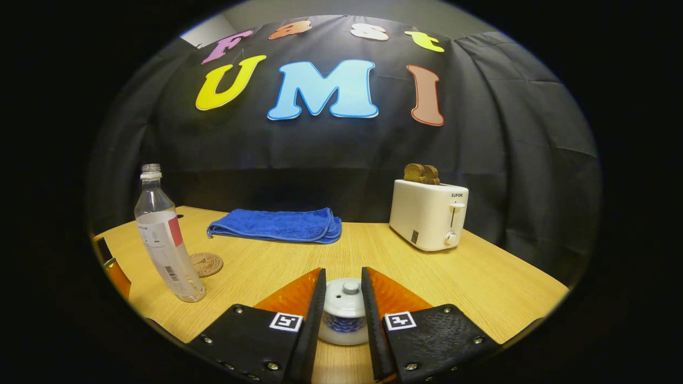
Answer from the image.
**delta depth the surface at x=250, y=145 vs the folded blue towel at pixel x=277, y=225? Roughly is fine.**
3 inches

**What distance separates the lid knob from the camera? Roughly is fine.**
5 inches

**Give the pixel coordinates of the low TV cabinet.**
I can't tell, because I don't see any low TV cabinet.

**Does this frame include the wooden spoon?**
nope

**Please estimate how far the surface at x=298, y=130 lies from the surface at x=418, y=146. Roughly is fine.**
16 inches

